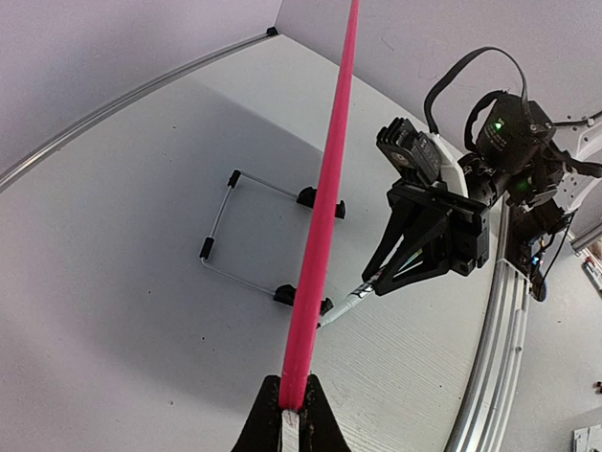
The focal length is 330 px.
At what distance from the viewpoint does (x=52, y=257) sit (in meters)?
0.320

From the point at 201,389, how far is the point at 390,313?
0.873 feet

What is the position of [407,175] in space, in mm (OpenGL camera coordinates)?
(87, 41, -256)

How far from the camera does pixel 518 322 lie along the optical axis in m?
0.484

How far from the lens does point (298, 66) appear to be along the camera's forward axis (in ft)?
2.292

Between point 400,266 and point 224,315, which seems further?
point 224,315

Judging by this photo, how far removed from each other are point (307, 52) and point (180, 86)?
0.370 m

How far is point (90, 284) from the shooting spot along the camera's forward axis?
1.061 ft

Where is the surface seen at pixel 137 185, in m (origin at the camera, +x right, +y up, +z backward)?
(-0.227, 0.056, -0.412)

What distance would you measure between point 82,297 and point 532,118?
1.644 ft

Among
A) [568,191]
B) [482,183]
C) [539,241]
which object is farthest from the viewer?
[539,241]

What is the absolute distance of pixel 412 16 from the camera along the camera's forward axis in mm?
612

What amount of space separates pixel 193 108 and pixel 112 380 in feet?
1.455

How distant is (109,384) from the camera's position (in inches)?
10.91

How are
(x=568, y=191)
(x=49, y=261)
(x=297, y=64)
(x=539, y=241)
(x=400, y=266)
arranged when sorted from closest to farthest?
(x=400, y=266), (x=49, y=261), (x=568, y=191), (x=539, y=241), (x=297, y=64)

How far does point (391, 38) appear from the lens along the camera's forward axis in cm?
67.5

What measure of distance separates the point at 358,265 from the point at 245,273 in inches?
6.35

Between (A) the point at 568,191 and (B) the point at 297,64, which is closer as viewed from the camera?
(A) the point at 568,191

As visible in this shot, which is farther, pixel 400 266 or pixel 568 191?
pixel 568 191

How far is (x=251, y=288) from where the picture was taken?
0.391 m

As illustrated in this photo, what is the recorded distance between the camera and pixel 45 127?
383 mm

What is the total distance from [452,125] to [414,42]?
0.749 feet

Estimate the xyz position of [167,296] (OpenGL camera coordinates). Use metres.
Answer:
(-0.155, -0.082, -0.351)
